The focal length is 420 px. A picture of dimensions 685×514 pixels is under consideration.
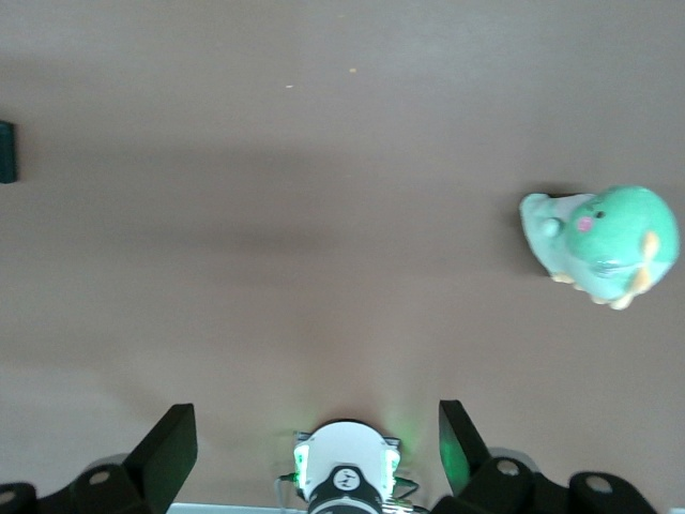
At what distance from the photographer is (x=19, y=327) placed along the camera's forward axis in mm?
683

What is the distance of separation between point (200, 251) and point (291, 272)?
0.140 meters

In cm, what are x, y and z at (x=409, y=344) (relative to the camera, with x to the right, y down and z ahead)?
(10.4, 13.8, 66.9)

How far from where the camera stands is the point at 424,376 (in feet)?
2.269

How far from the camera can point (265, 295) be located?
64.5 cm

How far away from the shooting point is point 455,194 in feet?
1.887

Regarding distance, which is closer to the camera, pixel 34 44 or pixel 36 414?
pixel 34 44

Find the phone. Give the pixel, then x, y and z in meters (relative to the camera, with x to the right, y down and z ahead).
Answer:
(5, 151), at (-0.458, -0.145, 0.555)

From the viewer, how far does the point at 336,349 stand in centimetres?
67.8

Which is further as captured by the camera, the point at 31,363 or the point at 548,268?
the point at 31,363

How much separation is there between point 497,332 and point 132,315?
1.924ft

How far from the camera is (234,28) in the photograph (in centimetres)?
50.7

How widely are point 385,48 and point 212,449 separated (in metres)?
0.734

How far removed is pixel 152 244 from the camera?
2.031 ft

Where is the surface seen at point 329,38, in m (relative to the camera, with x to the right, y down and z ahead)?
(-0.020, -0.272, 0.508)

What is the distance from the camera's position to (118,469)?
0.107 m

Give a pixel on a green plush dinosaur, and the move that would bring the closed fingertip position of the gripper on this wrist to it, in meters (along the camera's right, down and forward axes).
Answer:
(604,244), offset (0.278, -0.074, 0.259)

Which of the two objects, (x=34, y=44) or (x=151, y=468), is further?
(x=34, y=44)

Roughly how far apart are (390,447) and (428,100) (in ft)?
1.908
